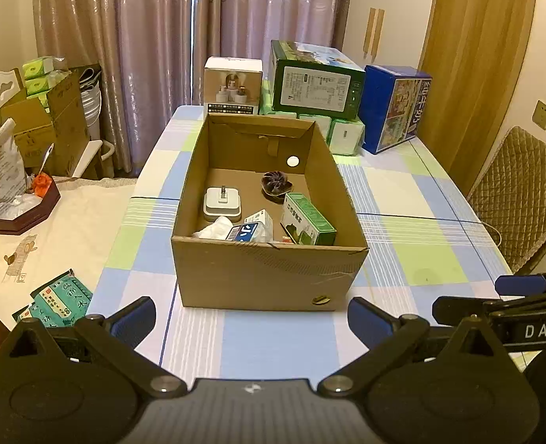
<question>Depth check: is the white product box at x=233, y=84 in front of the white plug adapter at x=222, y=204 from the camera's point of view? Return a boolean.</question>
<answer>false</answer>
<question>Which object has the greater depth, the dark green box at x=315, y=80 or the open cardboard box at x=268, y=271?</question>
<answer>The farther one is the dark green box.</answer>
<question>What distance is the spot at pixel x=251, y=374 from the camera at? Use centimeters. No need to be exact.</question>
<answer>It's 32 centimeters away.</answer>
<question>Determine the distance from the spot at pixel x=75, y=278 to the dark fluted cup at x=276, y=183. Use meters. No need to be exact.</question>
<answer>Around 0.58 meters, point to point.</answer>
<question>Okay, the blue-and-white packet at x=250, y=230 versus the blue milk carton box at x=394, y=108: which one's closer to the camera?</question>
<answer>It's the blue-and-white packet.</answer>
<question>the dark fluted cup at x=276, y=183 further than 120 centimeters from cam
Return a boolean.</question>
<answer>false</answer>
